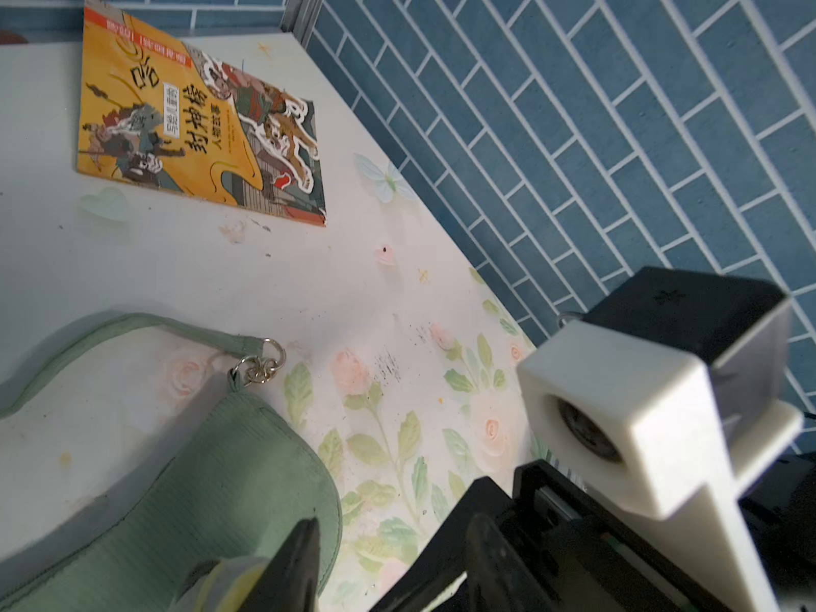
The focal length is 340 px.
the orange picture book sideways distance from gripper: 21 centimeters to the left
the orange picture book camera range: 35 centimeters
